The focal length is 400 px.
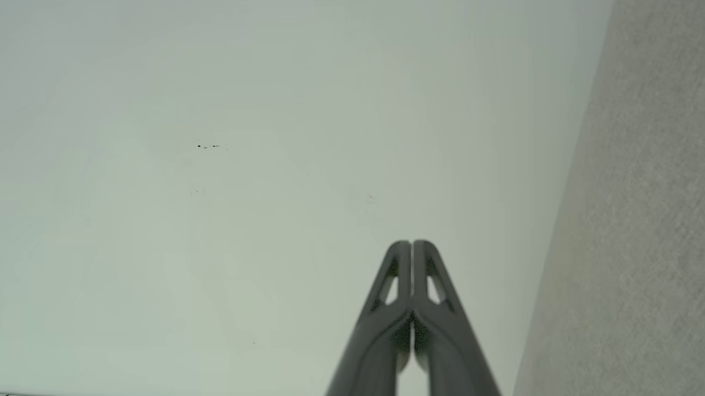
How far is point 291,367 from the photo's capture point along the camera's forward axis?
785mm

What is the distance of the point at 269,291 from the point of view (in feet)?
2.306

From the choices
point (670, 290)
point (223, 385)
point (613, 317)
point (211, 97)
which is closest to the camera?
point (670, 290)

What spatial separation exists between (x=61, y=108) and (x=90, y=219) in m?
0.175

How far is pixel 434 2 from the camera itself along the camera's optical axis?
19.10 inches

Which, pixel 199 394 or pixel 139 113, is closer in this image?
pixel 139 113

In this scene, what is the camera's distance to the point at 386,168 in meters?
0.576

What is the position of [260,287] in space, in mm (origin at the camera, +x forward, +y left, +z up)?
(700, 157, -155)

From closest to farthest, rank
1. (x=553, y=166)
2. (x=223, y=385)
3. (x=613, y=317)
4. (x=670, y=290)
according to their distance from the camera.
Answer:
(x=670, y=290)
(x=613, y=317)
(x=553, y=166)
(x=223, y=385)

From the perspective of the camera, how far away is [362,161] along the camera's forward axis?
0.578m

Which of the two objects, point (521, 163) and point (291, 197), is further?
point (291, 197)

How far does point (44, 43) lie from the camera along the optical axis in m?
0.580

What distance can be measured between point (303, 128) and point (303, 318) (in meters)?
0.346

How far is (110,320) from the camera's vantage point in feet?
2.564

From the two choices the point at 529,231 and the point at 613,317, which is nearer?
the point at 613,317

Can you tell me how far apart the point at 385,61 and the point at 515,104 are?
178 mm

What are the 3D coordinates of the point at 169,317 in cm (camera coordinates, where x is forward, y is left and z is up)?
(76.2, 33.5, -22.1)

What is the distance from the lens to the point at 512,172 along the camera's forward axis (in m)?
0.544

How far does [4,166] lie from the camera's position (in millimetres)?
667

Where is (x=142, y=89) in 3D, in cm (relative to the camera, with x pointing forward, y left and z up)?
(58.6, 28.1, 14.5)

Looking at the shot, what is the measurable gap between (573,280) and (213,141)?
0.497 metres

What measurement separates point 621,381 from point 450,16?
0.431 m
